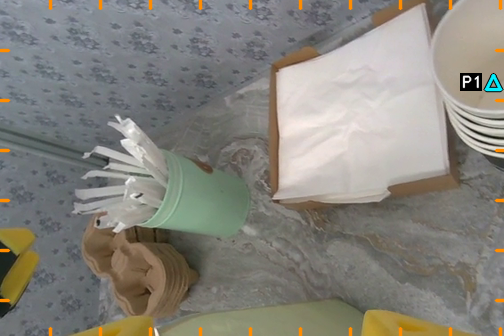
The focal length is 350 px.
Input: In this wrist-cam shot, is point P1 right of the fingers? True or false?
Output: True.
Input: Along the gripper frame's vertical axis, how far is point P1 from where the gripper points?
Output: 3.7 cm up.
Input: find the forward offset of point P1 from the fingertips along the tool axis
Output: ~22.1 cm.
